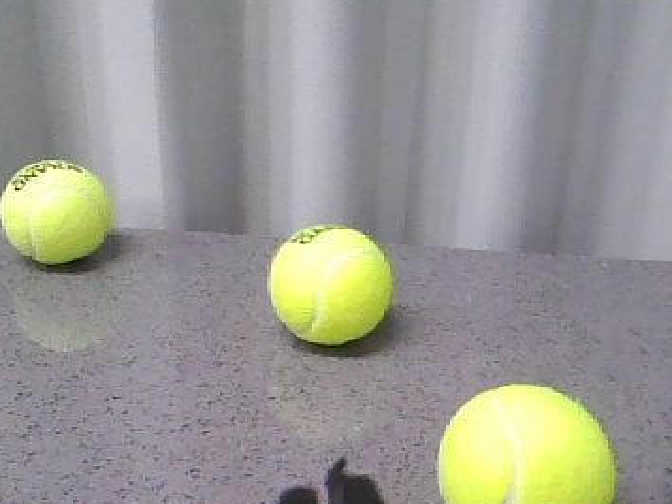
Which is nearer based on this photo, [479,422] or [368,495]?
[368,495]

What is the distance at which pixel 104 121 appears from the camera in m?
0.675

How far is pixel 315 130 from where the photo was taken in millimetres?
656

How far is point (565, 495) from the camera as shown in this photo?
0.335 meters

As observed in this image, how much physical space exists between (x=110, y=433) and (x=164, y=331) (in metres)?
0.103

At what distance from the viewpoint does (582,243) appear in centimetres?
69.8

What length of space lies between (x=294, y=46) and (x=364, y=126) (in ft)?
0.243

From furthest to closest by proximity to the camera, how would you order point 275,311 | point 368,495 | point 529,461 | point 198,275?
point 198,275, point 275,311, point 529,461, point 368,495

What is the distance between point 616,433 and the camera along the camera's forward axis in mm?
446

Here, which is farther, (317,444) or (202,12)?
(202,12)

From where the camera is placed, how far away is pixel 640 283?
605 mm

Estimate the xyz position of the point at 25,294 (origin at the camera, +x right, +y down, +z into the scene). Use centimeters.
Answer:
(-19.0, 2.6, 56.3)

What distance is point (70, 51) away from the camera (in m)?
0.669

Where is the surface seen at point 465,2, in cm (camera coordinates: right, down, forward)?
(8.5, -16.4, 62.5)

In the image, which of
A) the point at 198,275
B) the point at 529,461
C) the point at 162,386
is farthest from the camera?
the point at 198,275

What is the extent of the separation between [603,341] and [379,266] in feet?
0.456

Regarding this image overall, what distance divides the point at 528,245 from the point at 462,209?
0.056m

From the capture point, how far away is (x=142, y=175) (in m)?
0.676

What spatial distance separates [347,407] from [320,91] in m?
0.263

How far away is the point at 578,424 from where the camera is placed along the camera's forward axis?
349mm

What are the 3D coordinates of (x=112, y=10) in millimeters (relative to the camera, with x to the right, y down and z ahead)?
(-152, -163, 635)

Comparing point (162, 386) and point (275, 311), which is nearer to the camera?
point (162, 386)

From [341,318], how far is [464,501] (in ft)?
0.518
